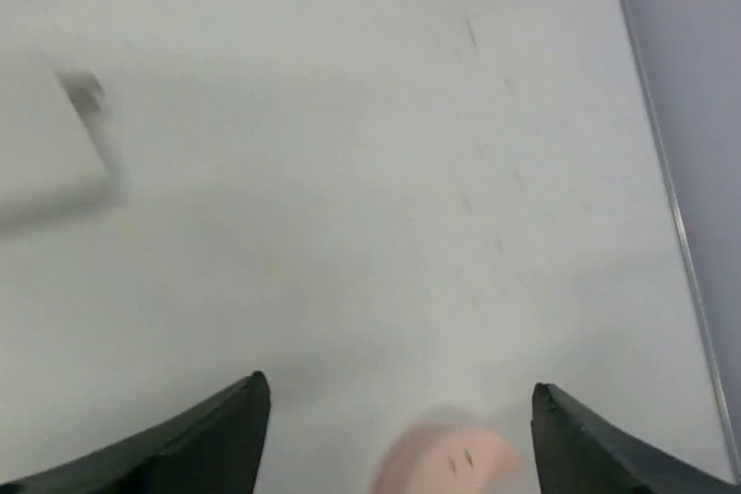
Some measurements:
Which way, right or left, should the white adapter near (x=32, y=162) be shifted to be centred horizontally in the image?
right
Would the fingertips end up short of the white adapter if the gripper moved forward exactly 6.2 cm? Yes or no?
Yes
